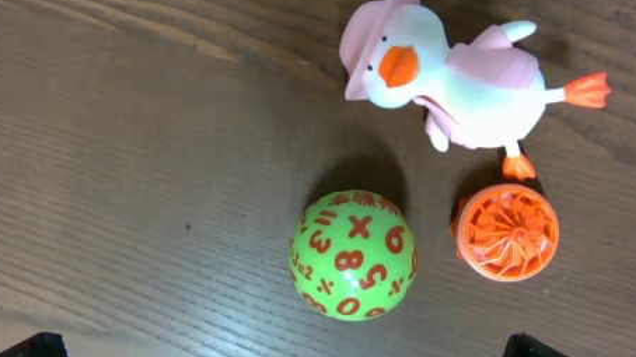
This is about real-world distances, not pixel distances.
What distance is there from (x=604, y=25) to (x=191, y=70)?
0.238 metres

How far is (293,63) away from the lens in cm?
27.2

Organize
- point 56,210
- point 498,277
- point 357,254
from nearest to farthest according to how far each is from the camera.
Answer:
point 357,254, point 498,277, point 56,210

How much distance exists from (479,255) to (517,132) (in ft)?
0.218

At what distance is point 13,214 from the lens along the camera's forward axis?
0.270 m

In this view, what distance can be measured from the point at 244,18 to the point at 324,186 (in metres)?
0.111

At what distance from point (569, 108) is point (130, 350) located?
0.299 m

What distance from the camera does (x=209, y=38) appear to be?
27.1cm

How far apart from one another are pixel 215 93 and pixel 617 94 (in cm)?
23.0

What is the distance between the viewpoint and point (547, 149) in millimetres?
273

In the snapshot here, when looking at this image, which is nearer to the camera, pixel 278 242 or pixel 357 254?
pixel 357 254

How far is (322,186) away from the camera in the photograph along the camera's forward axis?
272 millimetres

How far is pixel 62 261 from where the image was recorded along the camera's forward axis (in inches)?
10.64

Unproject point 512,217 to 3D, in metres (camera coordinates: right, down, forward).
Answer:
(0.101, 0.021, 0.247)

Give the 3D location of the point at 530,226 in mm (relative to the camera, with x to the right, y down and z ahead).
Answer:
(110, 25, 247)

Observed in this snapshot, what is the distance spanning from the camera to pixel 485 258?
24.8 centimetres

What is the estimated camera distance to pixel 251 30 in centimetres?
27.2

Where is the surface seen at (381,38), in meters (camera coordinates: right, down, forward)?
(0.030, -0.068, 0.227)

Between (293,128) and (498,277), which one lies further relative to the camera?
(293,128)

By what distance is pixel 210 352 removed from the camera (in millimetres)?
271

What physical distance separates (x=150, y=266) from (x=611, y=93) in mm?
287

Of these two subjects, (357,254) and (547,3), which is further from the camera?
(547,3)

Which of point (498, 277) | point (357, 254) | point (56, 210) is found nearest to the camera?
point (357, 254)
